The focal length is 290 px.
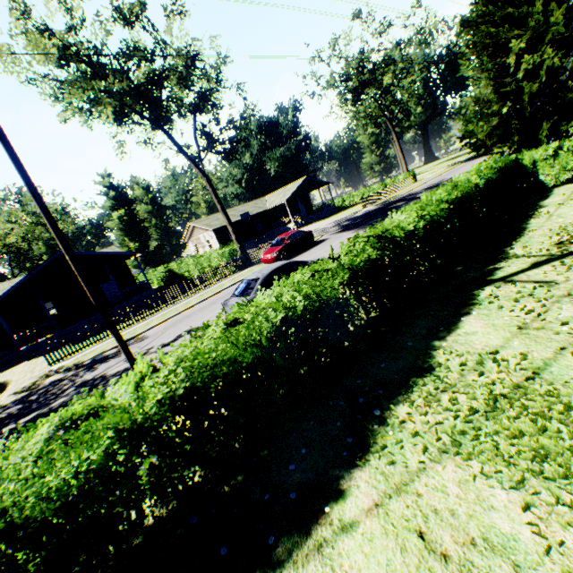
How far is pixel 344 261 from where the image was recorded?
6.03 meters

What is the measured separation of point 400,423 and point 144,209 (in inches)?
3092

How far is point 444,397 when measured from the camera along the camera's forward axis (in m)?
4.24

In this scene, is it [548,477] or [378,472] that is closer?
[548,477]

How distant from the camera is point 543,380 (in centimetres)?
388

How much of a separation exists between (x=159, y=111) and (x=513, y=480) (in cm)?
2491

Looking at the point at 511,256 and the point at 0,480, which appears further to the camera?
the point at 511,256

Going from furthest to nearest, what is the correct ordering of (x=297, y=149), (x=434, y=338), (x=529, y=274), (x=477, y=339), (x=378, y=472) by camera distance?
(x=297, y=149)
(x=529, y=274)
(x=434, y=338)
(x=477, y=339)
(x=378, y=472)

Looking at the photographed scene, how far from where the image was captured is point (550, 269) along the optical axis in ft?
21.2

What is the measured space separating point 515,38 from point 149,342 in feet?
79.7

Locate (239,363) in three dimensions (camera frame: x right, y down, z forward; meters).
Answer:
(-0.65, 1.06, 3.97)

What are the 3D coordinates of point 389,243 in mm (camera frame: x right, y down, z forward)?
(2347, -994, 6559)

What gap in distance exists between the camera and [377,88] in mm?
39750

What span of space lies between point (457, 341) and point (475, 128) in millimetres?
17195

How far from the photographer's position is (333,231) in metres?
26.0

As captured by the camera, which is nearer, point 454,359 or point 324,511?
point 324,511

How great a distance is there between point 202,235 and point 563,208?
39577mm

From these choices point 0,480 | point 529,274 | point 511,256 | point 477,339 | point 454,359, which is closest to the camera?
point 0,480

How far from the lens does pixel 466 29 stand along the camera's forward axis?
16031 mm

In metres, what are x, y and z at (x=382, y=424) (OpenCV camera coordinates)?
(1.41, 2.02, 4.19)

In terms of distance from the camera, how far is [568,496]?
105 inches

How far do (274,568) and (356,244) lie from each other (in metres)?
6.06

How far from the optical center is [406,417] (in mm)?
4129
